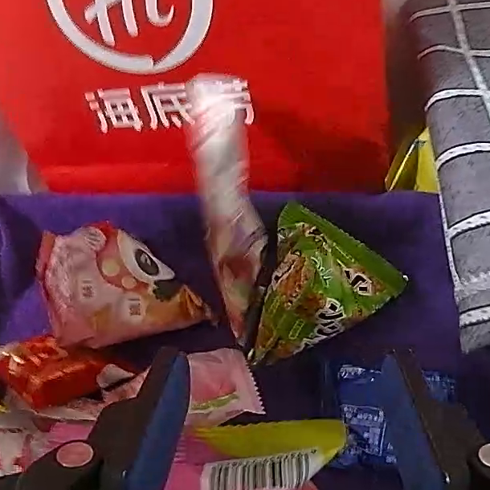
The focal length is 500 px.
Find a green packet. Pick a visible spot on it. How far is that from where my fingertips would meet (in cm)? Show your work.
Where the fingertips would meet: pixel (290, 370), depth ≈ 12.9 cm
Green packet: pixel (316, 291), depth ≈ 21.2 cm
Ahead = object depth − fingertip depth = 21.2 − 12.9 = 8.3 cm
Right of the fingertips ≈ 1.2 cm
Down from the fingertips ≈ -1.2 cm
Total distance = √(ahead² + right² + down²) = √(8.3² + 1.2² + (-1.2)²) = 8.5 cm
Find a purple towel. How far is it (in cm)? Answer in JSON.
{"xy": [420, 253], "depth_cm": 24.7}
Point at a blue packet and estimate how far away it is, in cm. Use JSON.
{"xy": [365, 423], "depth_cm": 19.3}
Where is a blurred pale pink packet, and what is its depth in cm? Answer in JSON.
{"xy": [224, 186], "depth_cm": 24.0}
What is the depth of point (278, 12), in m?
0.20
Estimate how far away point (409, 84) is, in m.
0.29
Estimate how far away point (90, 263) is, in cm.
22.8
